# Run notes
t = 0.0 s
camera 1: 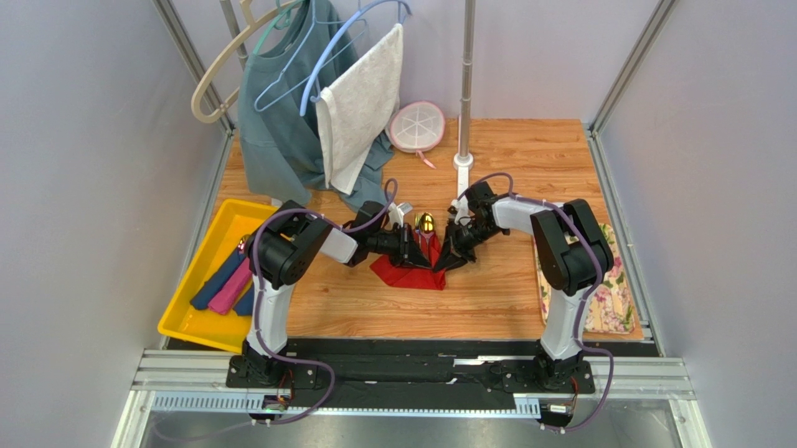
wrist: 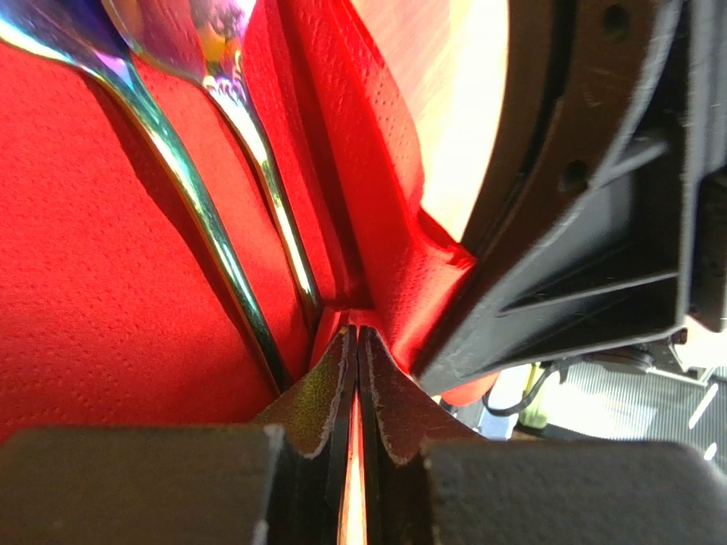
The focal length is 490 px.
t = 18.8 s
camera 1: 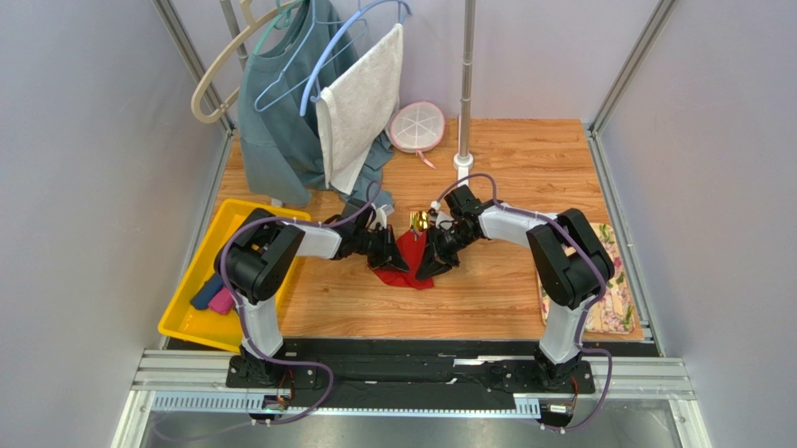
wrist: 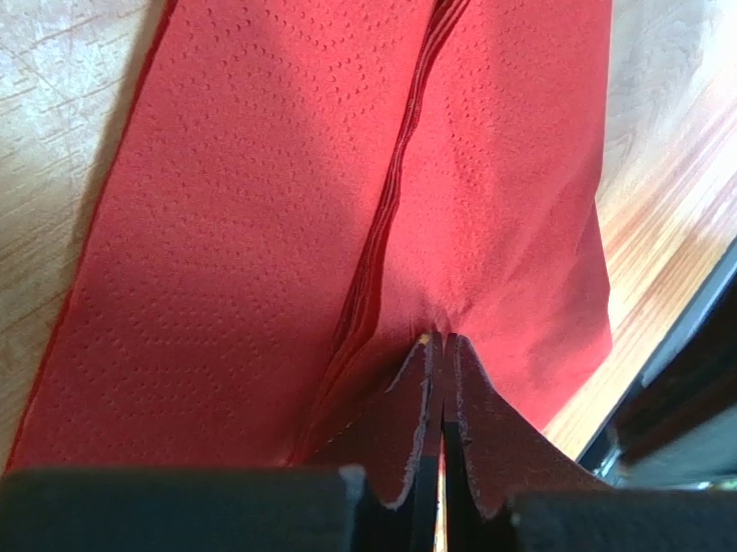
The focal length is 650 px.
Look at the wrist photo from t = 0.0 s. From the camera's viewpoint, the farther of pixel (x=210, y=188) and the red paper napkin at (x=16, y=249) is pixel (x=210, y=188).
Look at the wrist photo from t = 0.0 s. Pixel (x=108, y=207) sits 80 mm from the camera.
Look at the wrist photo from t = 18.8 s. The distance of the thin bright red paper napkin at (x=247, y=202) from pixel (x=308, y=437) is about 51 mm.
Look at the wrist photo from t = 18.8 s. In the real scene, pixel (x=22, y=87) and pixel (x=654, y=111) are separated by 186 mm, point to point.
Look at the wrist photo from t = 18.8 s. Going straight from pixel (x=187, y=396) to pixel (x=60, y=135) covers 45 mm.
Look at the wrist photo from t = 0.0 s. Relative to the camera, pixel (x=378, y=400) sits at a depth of 89 mm.
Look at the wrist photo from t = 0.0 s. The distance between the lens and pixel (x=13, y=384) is 70 mm.
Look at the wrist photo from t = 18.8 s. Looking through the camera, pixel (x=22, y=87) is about 71 mm away.
